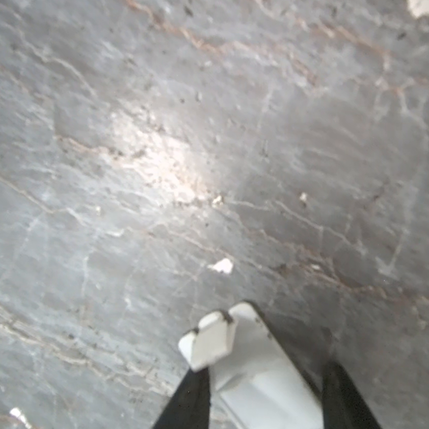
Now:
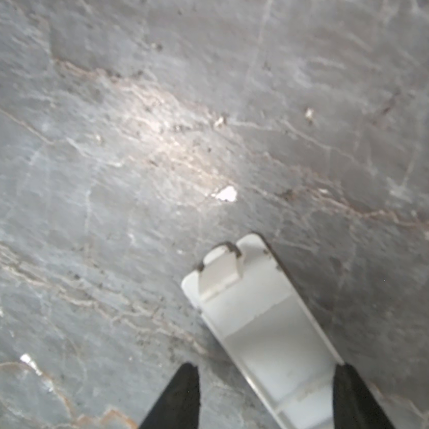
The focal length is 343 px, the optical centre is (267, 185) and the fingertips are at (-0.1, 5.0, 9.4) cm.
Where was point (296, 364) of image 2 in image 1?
[288, 420]
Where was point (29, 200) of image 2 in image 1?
[26, 264]
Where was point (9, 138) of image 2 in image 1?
[9, 205]
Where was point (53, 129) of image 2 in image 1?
[53, 199]
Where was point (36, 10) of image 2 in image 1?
[41, 90]
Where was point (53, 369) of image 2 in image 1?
[43, 423]
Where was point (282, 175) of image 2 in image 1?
[276, 251]
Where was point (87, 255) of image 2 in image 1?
[82, 316]
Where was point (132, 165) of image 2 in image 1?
[130, 235]
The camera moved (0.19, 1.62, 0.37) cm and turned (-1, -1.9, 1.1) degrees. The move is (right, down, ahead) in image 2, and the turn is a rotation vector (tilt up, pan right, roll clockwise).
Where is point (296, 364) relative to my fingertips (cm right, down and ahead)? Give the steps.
Match in image 1: (288, 420)
Lens distortion: small
With the camera's turn undone = (288, 420) rotated by (1, 1.9, -1.1) degrees = (304, 411)
Shift in y = 411 − 364 = 47 px
Pixels from centre = 411 − 185 = 226 px
Depth = (focal length × move down − pixels from centre × move ahead) / shift = (343 × 1.62 − 226 × 0.37) / 47 = (555.66 − 83.62) / 47 = 472.04 / 47 = 10.0 cm
Right of the camera ≈ 0.9 cm
Down from the camera ≈ 4.9 cm
Offset = (right, down, depth) − fingertips = (0.9, 4.9, 10.0) − (-0.1, 5.0, 9.4) = (1.0, -0.1, 0.6) cm
Is that point where the fingertips would close? maybe
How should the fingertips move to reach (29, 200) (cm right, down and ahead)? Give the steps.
Match in image 1: (26, 264)
Lens distortion: small
With the camera's turn undone = (26, 264) rotated by (1, 1.9, -1.1) degrees = (45, 260)
Shift in y = 260 − 200 = 60 px
Pixels from centre = 260 − 185 = 75 px
Depth = (focal length × move down − pixels from centre × move ahead) / shift = (343 × 1.62 − 75 × 0.37) / 60 = (555.66 − 27.75) / 60 = 527.91 / 60 = 8.8 cm
Right of the camera = (x − centre x) × depth / focal length = (29 − 267) × 8.8 / 343 = -6.1 cm
Down from the camera = (y − centre y) × depth / focal length = (200 − 185) × 8.8 / 343 = 0.4 cm
Offset = (right, down, depth) − fingertips = (-6.1, 0.4, 8.8) − (-0.1, 5.0, 9.4) = (-6.0, -4.6, -0.6) cm
Is that point where the fingertips would close? no
